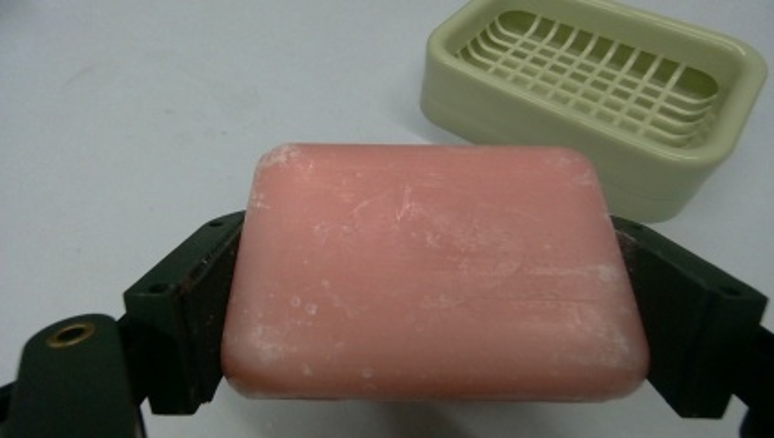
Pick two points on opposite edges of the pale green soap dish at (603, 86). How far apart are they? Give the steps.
Real size ≈ 12.1 cm
Edges: (440, 24), (731, 151)
Apparent size = √((731 - 440)² + (151 - 24)²) = 318 px
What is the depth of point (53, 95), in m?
0.215
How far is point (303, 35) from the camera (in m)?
0.235
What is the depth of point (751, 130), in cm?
17.8
